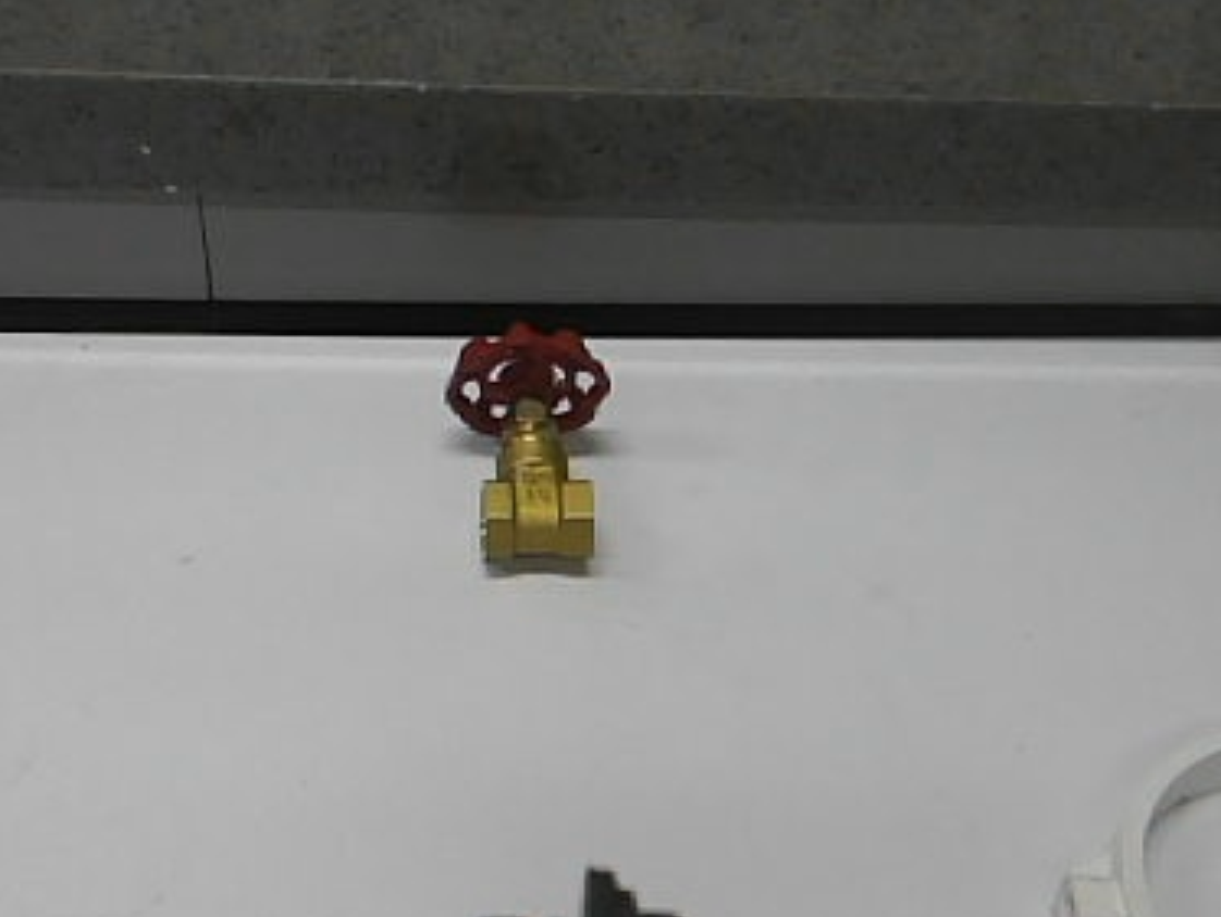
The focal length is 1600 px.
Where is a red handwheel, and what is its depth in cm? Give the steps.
Position in the image: (514, 367)
Endpoints: (447, 384), (604, 371)
Size in pixels = sqrt((604 - 447)^2 + (384 - 371)^2) = 158 px
Physical size: about 5.1 cm
Depth = focal length * physical size / size in pixels = 1600 * 5.1 / 158 = 51.6 cm
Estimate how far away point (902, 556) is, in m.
0.51
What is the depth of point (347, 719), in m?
0.45
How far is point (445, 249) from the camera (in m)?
0.56
